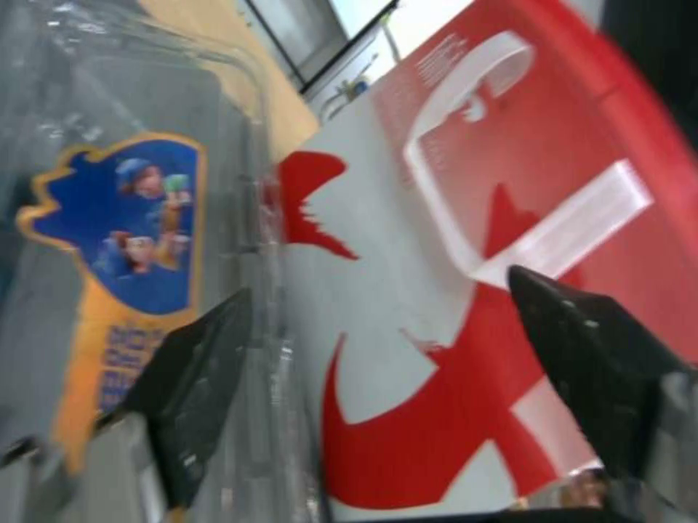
how far behind point (510, 349), depth-wise, is point (286, 388)? Answer in a sentence. Point (286, 388) sits 49 millimeters further back.
Quick check: how far is point (167, 187) from point (241, 123)? Tell me briefly. Straight line: 161 millimeters.
Work out how far point (167, 187) is from the camera's viewpoint. Answer in a sentence. I'd say 228 millimeters.
Compute the depth of point (48, 250) in camera coordinates. Tell me briefly. Looks like 156 millimeters.
distance from camera to point (628, 402)? Answer in a sentence. The camera is 74 millimeters from point (628, 402).
